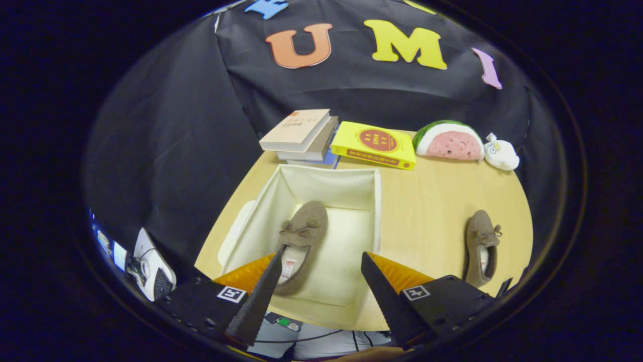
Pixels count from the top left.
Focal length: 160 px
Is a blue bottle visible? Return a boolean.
False
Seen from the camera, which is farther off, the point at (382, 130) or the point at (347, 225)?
The point at (382, 130)
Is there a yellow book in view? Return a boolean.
True
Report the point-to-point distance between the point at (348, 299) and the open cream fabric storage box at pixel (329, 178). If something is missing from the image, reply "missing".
26.6 centimetres
